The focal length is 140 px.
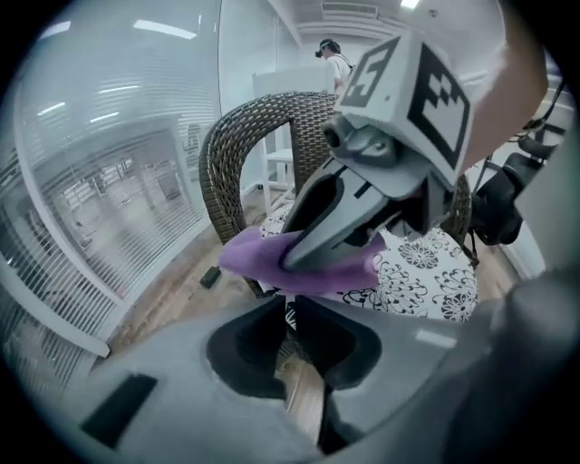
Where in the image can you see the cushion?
(427, 271)

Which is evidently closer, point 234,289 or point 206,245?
point 234,289

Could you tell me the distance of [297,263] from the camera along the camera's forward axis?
123mm

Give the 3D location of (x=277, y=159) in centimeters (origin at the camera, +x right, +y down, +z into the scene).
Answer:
(-6.4, -38.3, 69.2)

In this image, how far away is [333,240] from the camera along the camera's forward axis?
4.17 inches

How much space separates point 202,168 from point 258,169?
1.399 meters

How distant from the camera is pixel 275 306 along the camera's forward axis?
0.071 meters

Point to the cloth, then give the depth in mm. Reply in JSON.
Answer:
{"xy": [263, 263], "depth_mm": 127}

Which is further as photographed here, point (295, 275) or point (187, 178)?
point (187, 178)

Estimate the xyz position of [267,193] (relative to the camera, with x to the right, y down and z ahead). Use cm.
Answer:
(-13.4, -22.3, 82.1)

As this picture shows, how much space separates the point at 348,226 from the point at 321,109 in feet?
1.208

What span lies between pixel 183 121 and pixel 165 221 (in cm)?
59.4

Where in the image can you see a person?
(333,55)

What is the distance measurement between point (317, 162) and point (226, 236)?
306 millimetres

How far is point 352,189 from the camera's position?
0.345ft

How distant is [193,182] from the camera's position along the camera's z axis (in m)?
0.769

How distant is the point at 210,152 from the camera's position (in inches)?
5.97

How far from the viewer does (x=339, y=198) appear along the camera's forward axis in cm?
11.1

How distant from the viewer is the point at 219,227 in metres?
0.145

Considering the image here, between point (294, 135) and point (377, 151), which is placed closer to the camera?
point (377, 151)
